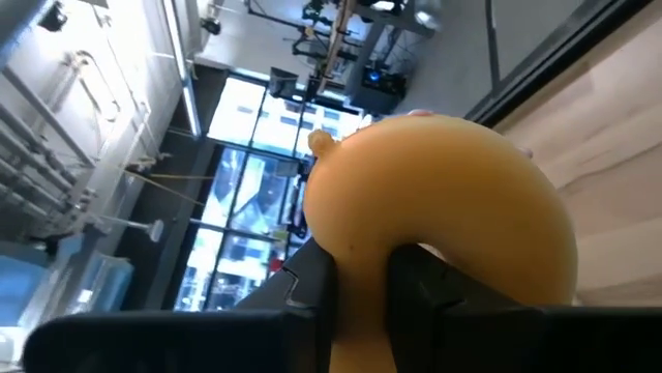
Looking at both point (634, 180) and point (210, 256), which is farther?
point (210, 256)

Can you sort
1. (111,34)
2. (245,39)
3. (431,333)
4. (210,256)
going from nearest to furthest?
1. (431,333)
2. (111,34)
3. (210,256)
4. (245,39)

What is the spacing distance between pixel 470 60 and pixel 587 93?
2174 millimetres

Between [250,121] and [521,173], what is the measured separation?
4591mm

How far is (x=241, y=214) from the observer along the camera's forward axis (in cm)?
408.0

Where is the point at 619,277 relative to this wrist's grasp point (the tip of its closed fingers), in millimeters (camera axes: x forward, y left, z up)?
(151, -217, -53)

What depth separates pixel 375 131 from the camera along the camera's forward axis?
0.091 meters

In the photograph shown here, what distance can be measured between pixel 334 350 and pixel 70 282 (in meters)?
3.467

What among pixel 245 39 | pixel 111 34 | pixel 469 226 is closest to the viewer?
pixel 469 226

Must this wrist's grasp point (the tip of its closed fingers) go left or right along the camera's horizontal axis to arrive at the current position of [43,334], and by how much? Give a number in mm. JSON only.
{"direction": "left", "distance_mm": 40}

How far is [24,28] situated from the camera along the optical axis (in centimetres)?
177.8

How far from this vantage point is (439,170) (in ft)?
0.271

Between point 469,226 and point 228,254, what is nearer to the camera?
point 469,226

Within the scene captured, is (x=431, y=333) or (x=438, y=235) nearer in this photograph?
(x=431, y=333)

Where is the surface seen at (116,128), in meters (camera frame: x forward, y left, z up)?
(3.309, 2.107, 0.561)

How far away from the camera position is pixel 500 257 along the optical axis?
8.2 cm

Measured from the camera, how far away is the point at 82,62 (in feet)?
8.959

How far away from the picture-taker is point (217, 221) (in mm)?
4010

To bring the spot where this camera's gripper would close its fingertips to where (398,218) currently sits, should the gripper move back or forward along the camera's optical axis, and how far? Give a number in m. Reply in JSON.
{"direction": "back", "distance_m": 0.026}

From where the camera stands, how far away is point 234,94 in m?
4.543

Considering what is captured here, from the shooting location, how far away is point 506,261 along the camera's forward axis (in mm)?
82

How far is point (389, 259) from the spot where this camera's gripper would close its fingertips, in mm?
25

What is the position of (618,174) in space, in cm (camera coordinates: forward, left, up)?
(28.0, -24.4, 0.9)

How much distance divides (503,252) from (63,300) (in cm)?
348.3

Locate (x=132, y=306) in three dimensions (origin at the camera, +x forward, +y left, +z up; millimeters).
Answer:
(3442, 2022, -1243)

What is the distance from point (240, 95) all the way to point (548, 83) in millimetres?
4562

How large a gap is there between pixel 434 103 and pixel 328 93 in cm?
172.4
